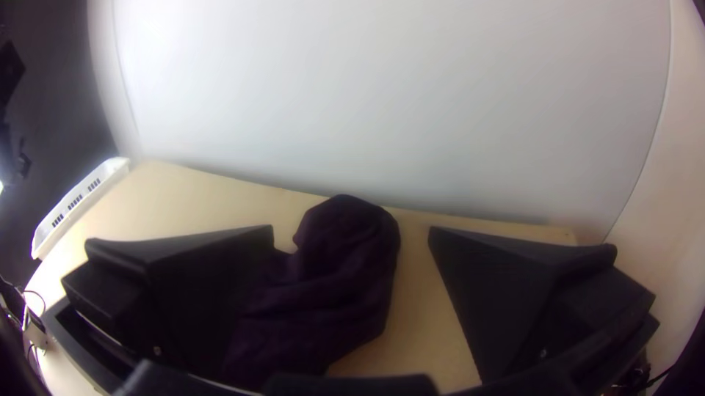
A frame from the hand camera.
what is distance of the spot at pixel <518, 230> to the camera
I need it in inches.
14.8 inches.
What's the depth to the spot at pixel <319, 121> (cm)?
53.8 centimeters.
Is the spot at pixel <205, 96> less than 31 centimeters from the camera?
No.
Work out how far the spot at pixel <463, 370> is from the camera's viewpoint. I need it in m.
0.200 meters.
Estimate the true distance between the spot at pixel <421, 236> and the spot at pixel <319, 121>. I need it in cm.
31.8 centimeters.
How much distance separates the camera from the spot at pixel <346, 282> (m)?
0.244 meters.
